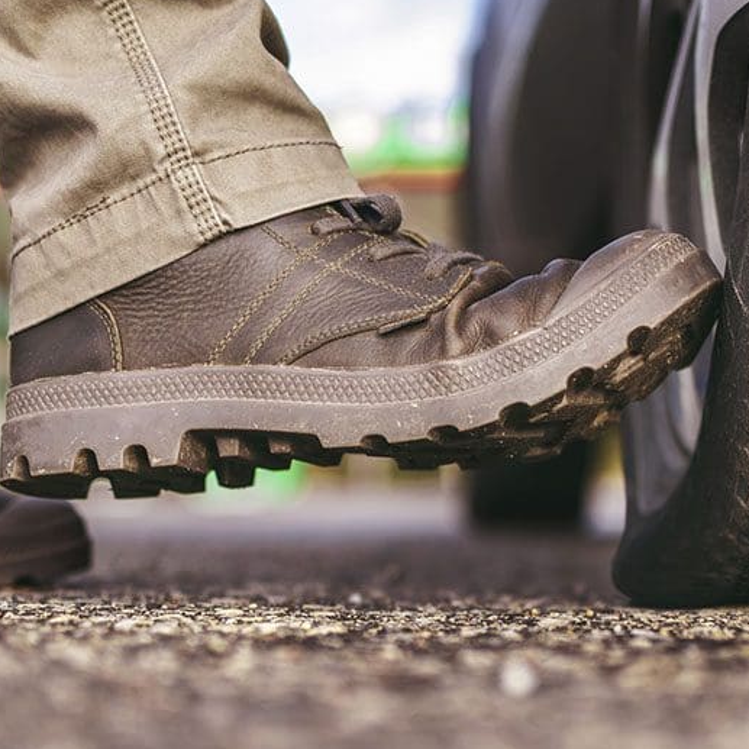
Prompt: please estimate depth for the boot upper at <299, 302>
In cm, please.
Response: About 84.0cm

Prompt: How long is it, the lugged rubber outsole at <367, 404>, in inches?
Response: About 11.5in

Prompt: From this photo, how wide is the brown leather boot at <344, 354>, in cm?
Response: About 10.1cm

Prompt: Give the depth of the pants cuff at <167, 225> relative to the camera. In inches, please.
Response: About 33.3in

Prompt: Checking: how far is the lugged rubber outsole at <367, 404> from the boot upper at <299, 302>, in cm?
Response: About 5.6cm

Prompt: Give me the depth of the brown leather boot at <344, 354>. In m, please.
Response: About 0.830m

